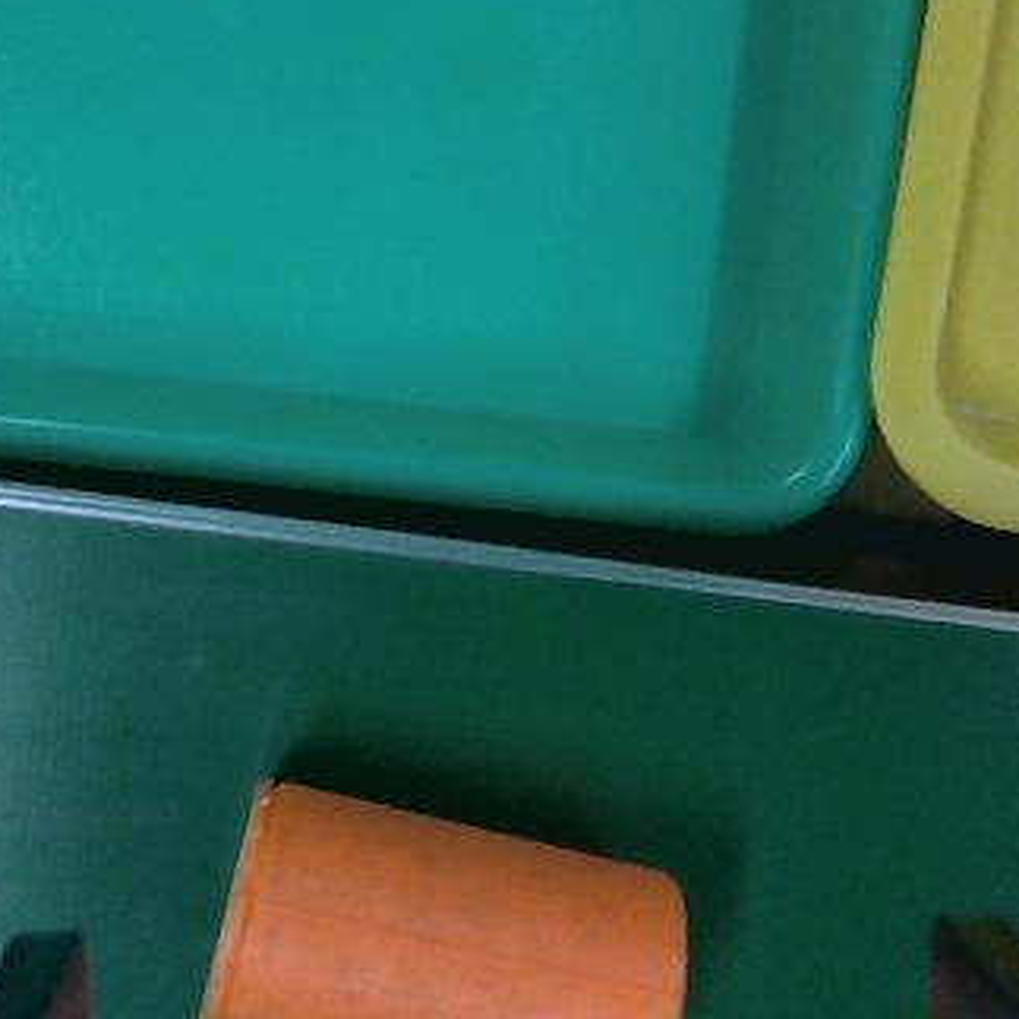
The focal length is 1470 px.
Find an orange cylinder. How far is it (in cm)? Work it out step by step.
Pixel: (395, 941)
Opposite edges: (230, 902), (681, 1009)
Apparent size = sqrt((681 - 230)^2 + (1009 - 902)^2) = 464 px
Actual size ≈ 8.2 cm
Distance from the camera = focal length * actual size / apparent size = 1470 * 8.2 / 464 = 26.0 cm
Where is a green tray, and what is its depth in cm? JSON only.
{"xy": [354, 89], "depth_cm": 34.3}
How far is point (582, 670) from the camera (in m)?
0.290
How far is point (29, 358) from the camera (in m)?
0.347
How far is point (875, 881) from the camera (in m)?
0.293
